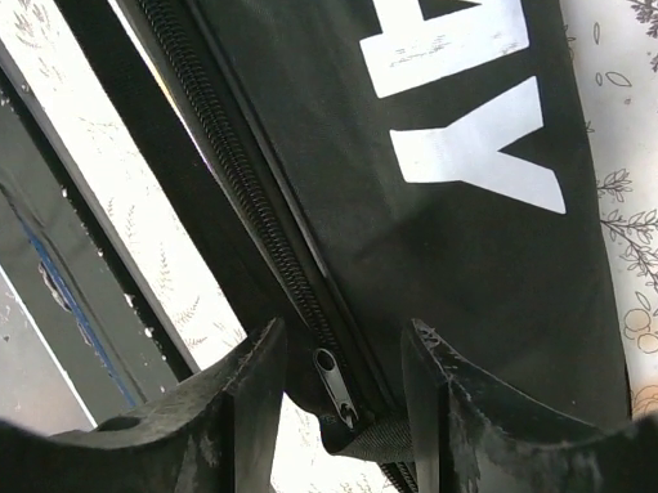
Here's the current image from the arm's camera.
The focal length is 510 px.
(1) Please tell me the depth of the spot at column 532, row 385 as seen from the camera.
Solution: around 6.8 inches
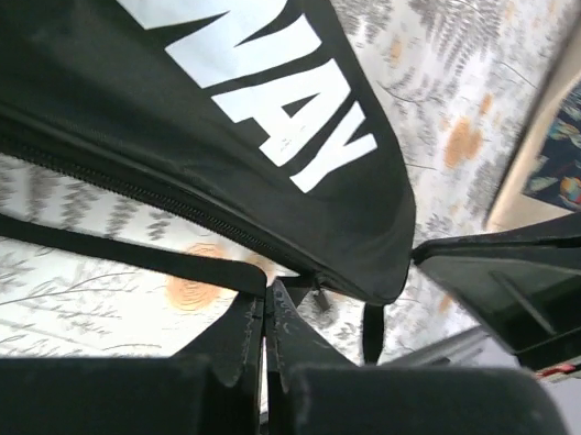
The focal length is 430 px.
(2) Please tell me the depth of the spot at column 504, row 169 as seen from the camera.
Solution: around 20.9 inches
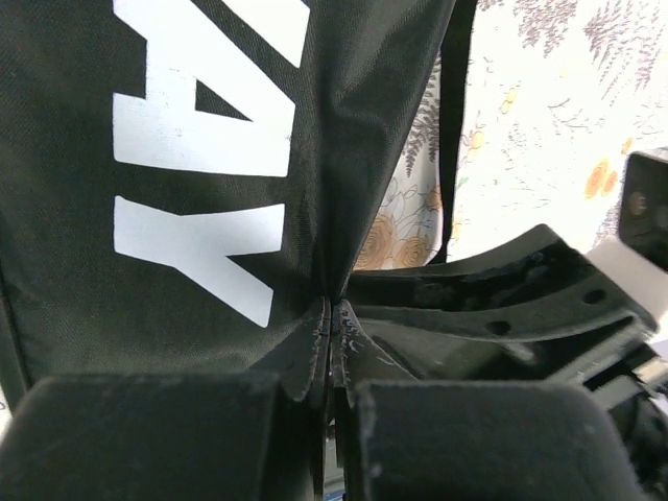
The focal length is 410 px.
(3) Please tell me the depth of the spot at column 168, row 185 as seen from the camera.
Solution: around 5.5 inches
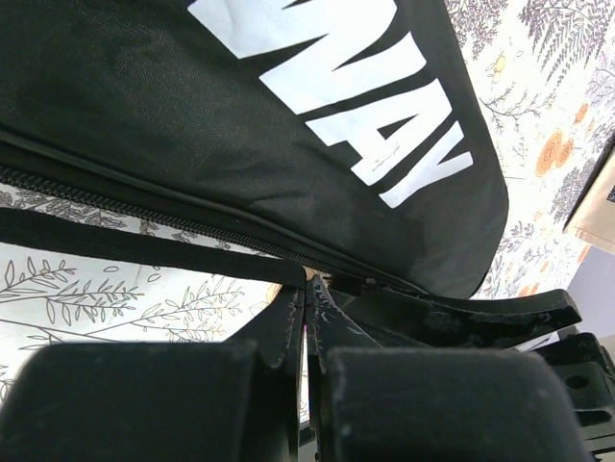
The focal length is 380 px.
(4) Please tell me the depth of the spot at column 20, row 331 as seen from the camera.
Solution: around 5.0 inches
